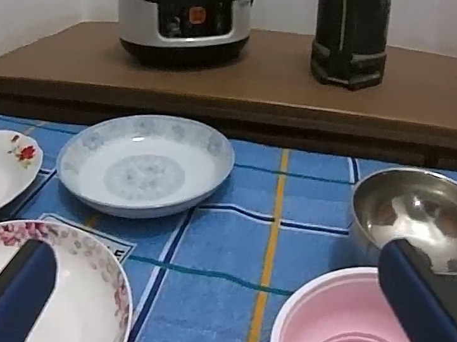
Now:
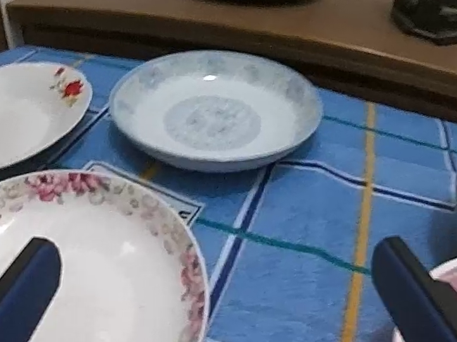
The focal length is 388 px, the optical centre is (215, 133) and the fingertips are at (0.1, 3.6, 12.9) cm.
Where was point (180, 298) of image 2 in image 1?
[113, 314]
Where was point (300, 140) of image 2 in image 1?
[214, 186]
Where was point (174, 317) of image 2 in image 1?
[109, 328]
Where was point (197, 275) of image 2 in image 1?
[124, 294]
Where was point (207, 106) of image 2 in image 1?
[140, 163]
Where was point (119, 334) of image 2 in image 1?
out of view
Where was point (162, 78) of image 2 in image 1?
[101, 141]
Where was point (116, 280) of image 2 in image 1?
[66, 304]
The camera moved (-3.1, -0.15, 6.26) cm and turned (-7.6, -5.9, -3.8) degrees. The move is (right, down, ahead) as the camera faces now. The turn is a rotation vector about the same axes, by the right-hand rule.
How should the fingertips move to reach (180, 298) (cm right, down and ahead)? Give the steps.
In image 1: (113, 314)
Lens distortion: too large to triangulate
Estimated depth ≈ 18.8 cm
Right of the camera ≈ -1.8 cm
Down from the camera ≈ 8.6 cm
Offset = (right, down, depth) - fingertips = (-1.8, 8.6, 18.8) - (0.1, 3.6, 12.9) = (-1.9, 5.0, 5.9) cm
Between the fingers? no
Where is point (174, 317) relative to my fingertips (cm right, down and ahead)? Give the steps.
In image 1: (109, 328)
Lens distortion: too large to triangulate
Estimated depth ≈ 18.1 cm
Right of the camera ≈ -2.1 cm
Down from the camera ≈ 9.4 cm
Offset = (right, down, depth) - fingertips = (-2.1, 9.4, 18.1) - (0.1, 3.6, 12.9) = (-2.2, 5.8, 5.2) cm
Between the fingers? no
